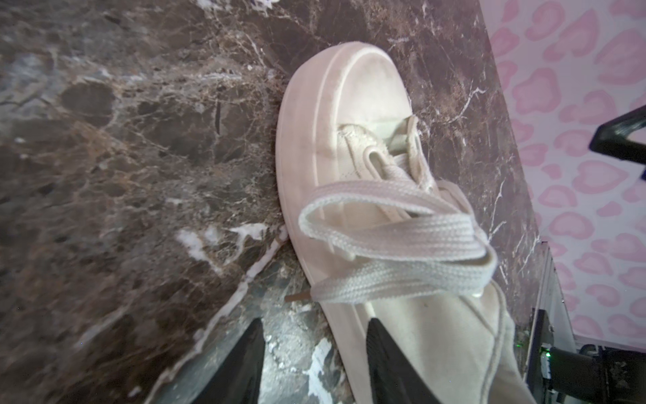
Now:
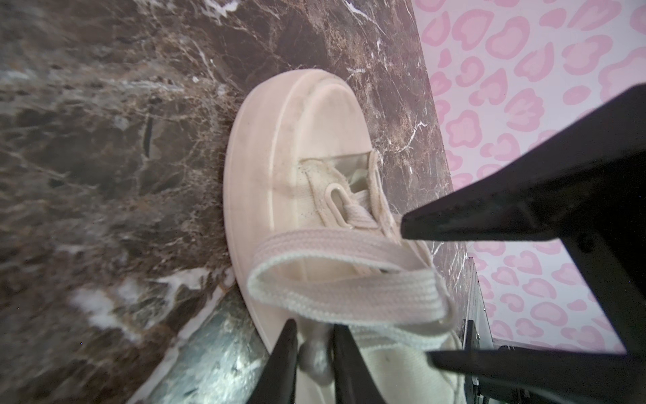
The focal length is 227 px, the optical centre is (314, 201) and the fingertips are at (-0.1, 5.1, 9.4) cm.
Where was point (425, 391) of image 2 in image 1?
[463, 335]
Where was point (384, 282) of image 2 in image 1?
[417, 225]
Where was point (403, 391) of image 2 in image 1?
[440, 334]
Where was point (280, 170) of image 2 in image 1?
[321, 136]
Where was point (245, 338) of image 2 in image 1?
[298, 285]
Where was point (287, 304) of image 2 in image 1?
[331, 239]
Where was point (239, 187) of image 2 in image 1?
[288, 155]
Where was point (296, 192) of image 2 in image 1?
[337, 154]
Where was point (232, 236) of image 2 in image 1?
[284, 197]
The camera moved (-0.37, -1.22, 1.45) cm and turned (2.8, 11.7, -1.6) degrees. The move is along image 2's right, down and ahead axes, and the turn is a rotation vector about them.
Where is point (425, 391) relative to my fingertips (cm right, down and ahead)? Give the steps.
In image 1: (463, 335)
Lens distortion: small
With the camera's turn undone = (463, 335) rotated by (-2.8, -11.7, 1.6) degrees = (403, 339)
Parallax in y = 339 - 391 = -52 px
Pixels from centre = 339 - 201 = 138 px
Depth = (focal length * move down - pixels from centre * move ahead) / parallax = (227 * (-1.22) - 138 * 1.45) / (-52) = (-276.94 - 200.1) / (-52) = -477.04 / (-52) = 9.2 cm
Right of the camera ~ 4.5 cm
Down from the camera ~ 7.2 cm
From the fingertips = (right, down, depth) - fingertips = (4.5, 7.2, 9.2) - (-0.1, 5.1, 9.4) = (4.6, 2.1, -0.2) cm
Is that point where the fingertips would close? maybe
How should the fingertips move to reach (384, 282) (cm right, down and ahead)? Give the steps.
In image 1: (417, 225)
Lens distortion: small, but non-square pixels can throw off triangulation
Depth by eye ~ 7.8 cm
Right of the camera ~ 2.4 cm
Down from the camera ~ 2.6 cm
From the fingertips = (right, down, depth) - fingertips = (2.4, 2.6, 7.8) - (-0.1, 5.1, 9.4) = (2.5, -2.5, -1.6) cm
Is that point where the fingertips would close? no
